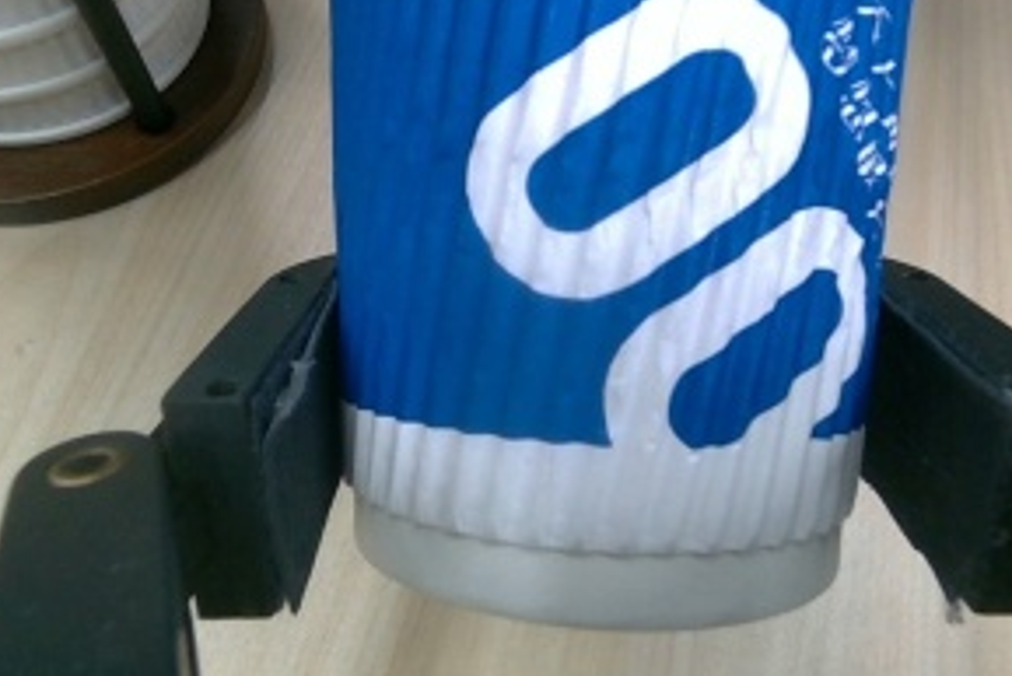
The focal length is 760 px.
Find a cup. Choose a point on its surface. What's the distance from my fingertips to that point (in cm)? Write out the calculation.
Where the fingertips would meet: pixel (587, 306), depth ≈ 11.4 cm
Cup: pixel (621, 1), depth ≈ 5.7 cm
Forward = object depth - fingertip depth = 5.7 - 11.4 = -5.7 cm
Right of the fingertips ≈ -0.2 cm
Down from the fingertips ≈ -2.7 cm
Distance = √(forward² + right² + down²) = √((-5.7)² + (-0.2)² + (-2.7)²) = 6.3 cm
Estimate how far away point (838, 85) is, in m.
0.061
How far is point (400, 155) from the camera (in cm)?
6.3
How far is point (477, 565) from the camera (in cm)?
6.6
